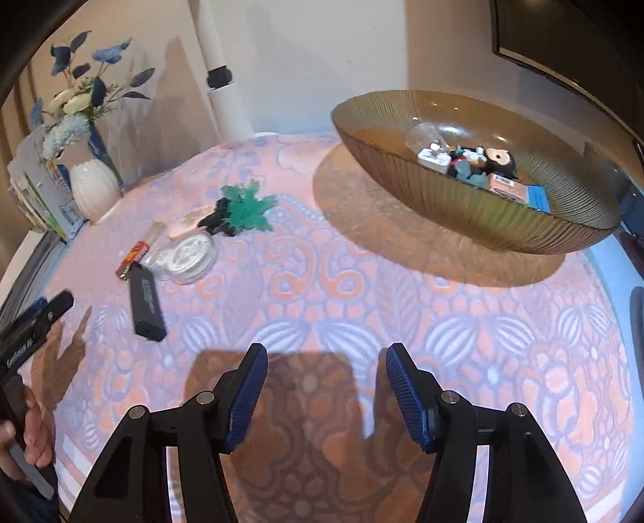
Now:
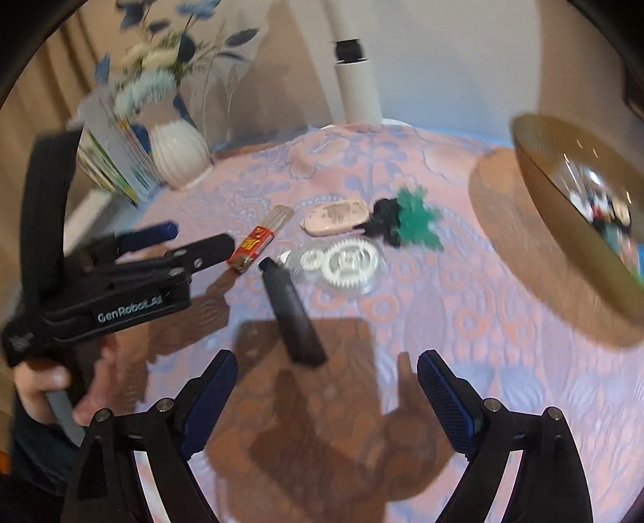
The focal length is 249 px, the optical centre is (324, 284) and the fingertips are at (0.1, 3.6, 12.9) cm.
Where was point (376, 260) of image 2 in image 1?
[206, 247]
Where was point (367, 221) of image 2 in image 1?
[204, 218]
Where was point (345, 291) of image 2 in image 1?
[185, 278]
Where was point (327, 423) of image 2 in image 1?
[164, 387]
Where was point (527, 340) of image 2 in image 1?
[354, 293]
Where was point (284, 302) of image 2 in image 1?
[136, 290]
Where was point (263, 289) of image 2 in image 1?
[129, 288]
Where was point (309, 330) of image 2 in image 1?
[155, 313]
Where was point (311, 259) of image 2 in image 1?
[162, 257]
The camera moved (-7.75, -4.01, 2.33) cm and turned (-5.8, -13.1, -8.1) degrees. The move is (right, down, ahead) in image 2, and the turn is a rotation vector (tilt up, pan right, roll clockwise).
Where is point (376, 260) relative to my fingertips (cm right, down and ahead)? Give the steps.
Same point in image 1: (206, 247)
Lens distortion: too large to triangulate
Depth ≈ 15.8 cm
Right of the camera = (x - centre x) × depth / focal length = (376 - 324) × 15.8 / 249 = 3.3 cm
Down from the camera = (y - centre y) × depth / focal length = (260 - 284) × 15.8 / 249 = -1.5 cm
Offset = (right, down, depth) - fingertips = (3.3, -1.5, 15.8) - (0.1, 3.6, 12.9) = (3.2, -5.1, 2.9) cm
Would the fingertips close on that exact spot? no
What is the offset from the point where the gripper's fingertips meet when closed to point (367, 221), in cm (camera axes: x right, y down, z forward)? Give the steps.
Same point in image 1: (204, 218)
Lens distortion: too large to triangulate
Depth ≈ 17.6 cm
Right of the camera ≈ 3.1 cm
Down from the camera ≈ -4.6 cm
Offset = (right, down, depth) - fingertips = (3.1, -4.6, 17.6) - (0.1, 3.6, 12.9) = (3.0, -8.2, 4.7) cm
Would the fingertips close on that exact spot? no
